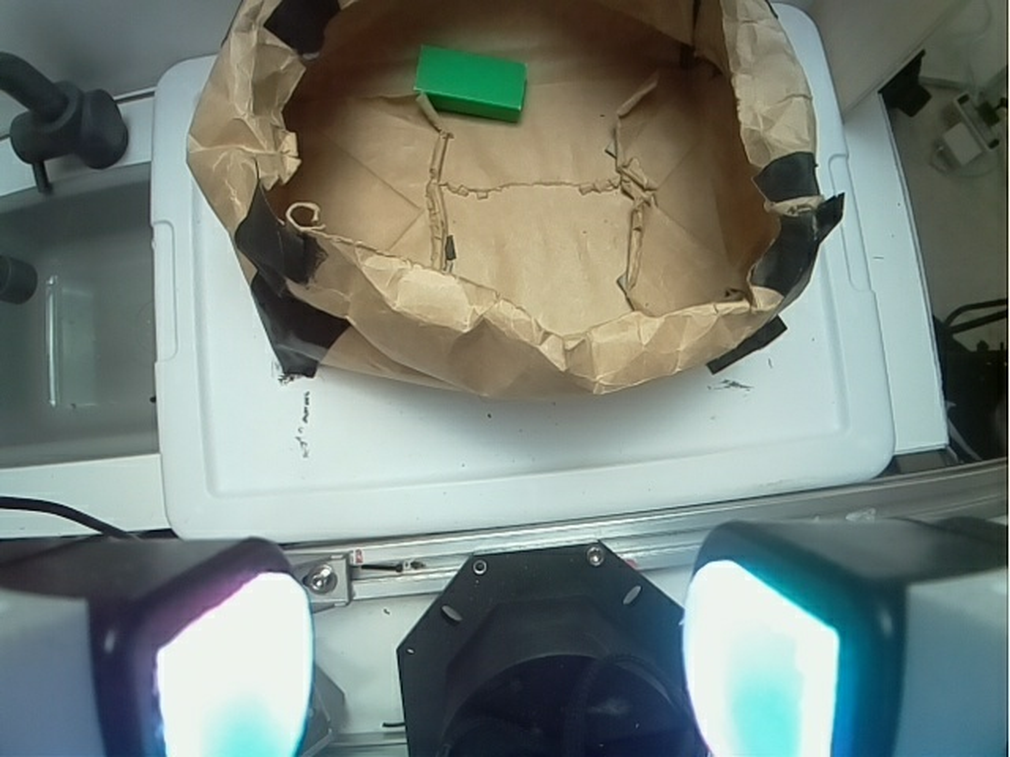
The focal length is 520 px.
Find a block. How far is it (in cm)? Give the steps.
Location: (472, 79)
Endpoints: (415, 74), (524, 94)
Size in the image = sqrt((524 - 415)^2 + (94 - 74)^2) = 111 px
Real size: about 6.2 cm
Distance from the camera = focal length * real size / size in the image = 520 * 6.2 / 111 = 29.0 cm
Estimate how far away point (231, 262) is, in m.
0.294
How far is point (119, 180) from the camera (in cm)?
30.2
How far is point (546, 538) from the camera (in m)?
0.279
